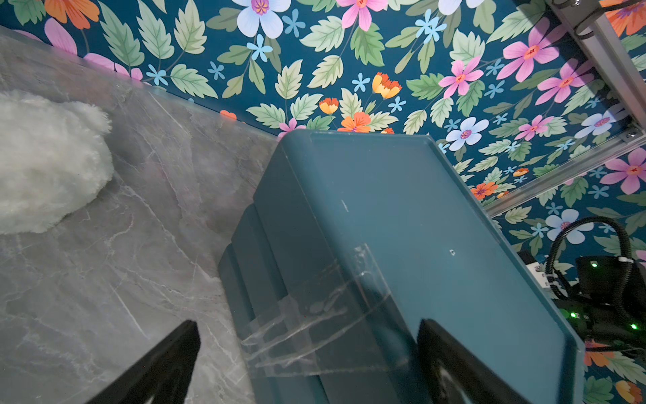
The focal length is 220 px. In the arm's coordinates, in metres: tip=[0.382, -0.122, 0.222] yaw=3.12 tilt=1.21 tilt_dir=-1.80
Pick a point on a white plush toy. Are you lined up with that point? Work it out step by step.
White plush toy: at (57, 169)
Where the gripper would land if lowered vertically: (217, 373)
Error right in the picture ≈ -0.169 m
Error up in the picture ≈ 0.109 m
Picture right, in the arm's axes = (cos(yaw), sin(yaw)) = (cos(3.12), sin(3.12)) = (-1.000, 0.022)
Picture up, in the arm's axes = (-sin(yaw), cos(yaw)) = (-0.022, -1.000)
Move = error right * picture right + error up * picture up = -0.169 * (-1.000, 0.022) + 0.109 * (-0.022, -1.000) = (0.167, -0.113) m
Target = tip + move = (0.382, -0.122) + (0.167, -0.113) = (0.549, -0.235) m
Length of the move = sqrt(0.167^2 + (-0.113)^2) = 0.202 m
Lined up (within 0.02 m)? 0.202 >= 0.02, so no
